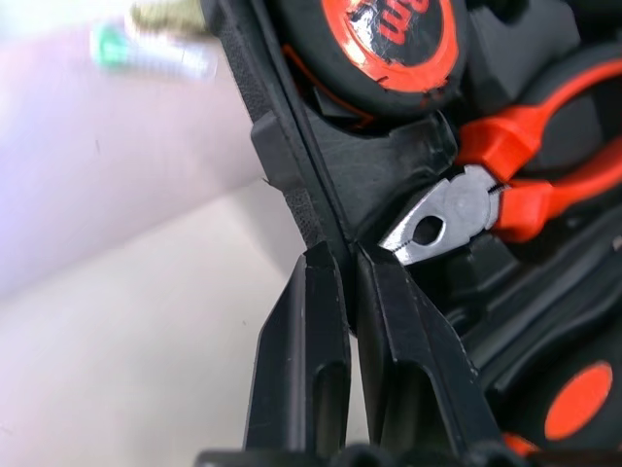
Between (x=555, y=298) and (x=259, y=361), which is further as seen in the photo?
(x=555, y=298)

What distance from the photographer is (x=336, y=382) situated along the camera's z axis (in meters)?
0.061

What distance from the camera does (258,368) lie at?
0.060m

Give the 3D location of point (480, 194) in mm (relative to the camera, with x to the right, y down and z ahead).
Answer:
(49, -12, 110)

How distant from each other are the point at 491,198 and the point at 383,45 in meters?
0.054

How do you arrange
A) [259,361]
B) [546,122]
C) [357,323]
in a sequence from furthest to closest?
[546,122] → [357,323] → [259,361]

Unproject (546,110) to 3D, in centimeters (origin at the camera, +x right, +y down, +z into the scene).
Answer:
(7.1, -3.7, 11.4)

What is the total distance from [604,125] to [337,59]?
0.354 ft

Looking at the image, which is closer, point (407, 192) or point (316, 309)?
point (316, 309)

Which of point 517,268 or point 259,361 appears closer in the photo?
point 259,361

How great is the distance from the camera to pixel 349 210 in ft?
0.325

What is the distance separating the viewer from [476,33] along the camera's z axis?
0.108 metres

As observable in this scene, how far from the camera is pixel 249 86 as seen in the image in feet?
0.305

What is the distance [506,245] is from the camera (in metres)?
0.120

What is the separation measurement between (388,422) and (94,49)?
0.344 metres

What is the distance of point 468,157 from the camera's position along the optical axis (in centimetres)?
11.1

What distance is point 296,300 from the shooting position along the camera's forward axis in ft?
0.232

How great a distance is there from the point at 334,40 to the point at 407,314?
6.3 cm

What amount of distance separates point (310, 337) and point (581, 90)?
12.9 centimetres

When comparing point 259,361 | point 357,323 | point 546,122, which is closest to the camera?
point 259,361

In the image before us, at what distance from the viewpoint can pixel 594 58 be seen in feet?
0.396

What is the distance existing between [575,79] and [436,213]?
2.58 inches

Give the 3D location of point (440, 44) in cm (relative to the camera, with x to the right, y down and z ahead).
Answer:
(3.4, -5.0, 9.9)
